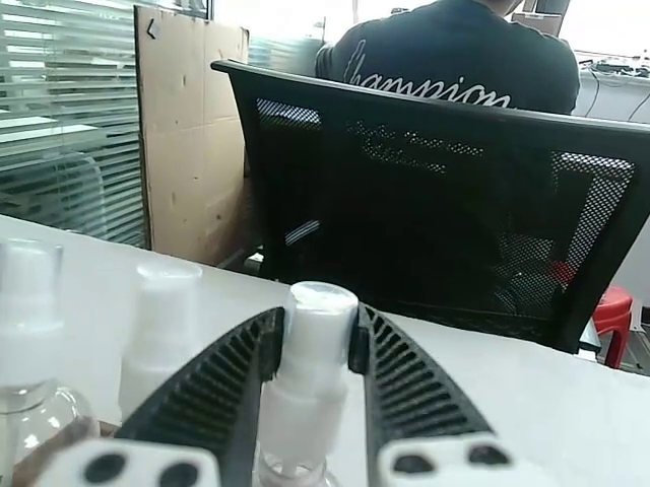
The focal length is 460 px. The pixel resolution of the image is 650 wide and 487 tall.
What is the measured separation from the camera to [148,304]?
17.2 cm

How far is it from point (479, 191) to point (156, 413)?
17.51 inches

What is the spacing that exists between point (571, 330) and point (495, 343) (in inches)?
10.12

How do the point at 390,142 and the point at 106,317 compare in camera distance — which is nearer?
the point at 106,317

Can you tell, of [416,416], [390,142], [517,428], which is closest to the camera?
[416,416]

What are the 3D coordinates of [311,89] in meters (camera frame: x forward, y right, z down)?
(0.475, -0.023, -0.160)

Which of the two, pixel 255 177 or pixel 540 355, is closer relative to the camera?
pixel 540 355

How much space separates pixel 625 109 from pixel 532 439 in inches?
72.19

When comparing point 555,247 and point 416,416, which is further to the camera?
point 555,247

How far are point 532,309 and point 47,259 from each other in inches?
21.95

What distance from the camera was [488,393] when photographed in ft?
1.062

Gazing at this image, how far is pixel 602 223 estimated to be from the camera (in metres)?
0.473

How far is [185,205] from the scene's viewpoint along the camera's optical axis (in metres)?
1.221

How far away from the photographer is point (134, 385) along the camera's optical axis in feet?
0.578

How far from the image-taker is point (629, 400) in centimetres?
33.6

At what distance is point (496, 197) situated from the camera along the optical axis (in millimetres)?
481

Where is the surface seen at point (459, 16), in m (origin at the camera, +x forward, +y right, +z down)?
(0.693, 0.190, -0.343)

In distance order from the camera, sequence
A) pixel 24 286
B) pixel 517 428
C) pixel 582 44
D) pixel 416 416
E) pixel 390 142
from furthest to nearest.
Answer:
pixel 582 44, pixel 390 142, pixel 517 428, pixel 24 286, pixel 416 416

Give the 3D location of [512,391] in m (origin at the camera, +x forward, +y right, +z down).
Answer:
(0.329, 0.128, 0.105)

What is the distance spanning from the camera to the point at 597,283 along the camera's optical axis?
1.733 ft

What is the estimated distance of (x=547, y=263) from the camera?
0.534m

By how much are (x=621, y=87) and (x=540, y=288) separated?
5.059ft

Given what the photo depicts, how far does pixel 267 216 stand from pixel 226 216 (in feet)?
2.688
